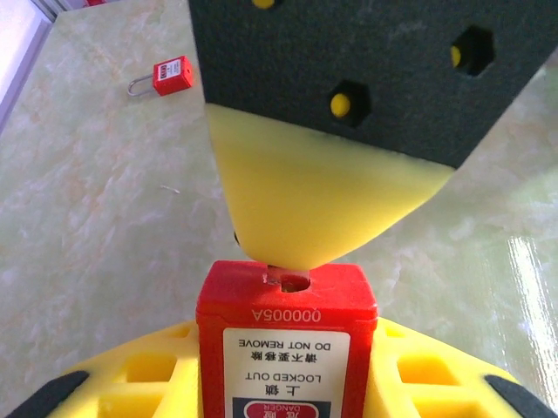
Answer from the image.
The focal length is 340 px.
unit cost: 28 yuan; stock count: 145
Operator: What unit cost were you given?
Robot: 28 yuan
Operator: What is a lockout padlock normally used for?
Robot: It keeps equipment locked off so nobody can switch it on during maintenance.
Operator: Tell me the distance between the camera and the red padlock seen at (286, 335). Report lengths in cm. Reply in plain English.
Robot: 7.1 centimetres, roughly.
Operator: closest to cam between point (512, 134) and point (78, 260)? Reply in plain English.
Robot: Point (512, 134), I think.
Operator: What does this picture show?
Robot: A yellow and black gripper is at a red safety lockout padlock, with another red padlock lying on a marbled, pale green surface behind it.
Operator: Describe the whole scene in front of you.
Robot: A red padlock with a white label sits between yellow gripper parts at the bottom of the view, with a black and yellow piece reaching down to it from above. Behind them is a shiny, pale green marbled surface. A second red padlock with a metal shackle lies on it towards the upper left.
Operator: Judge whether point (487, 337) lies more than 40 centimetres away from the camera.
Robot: No.
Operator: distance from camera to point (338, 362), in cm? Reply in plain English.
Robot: 7.2 centimetres or so.
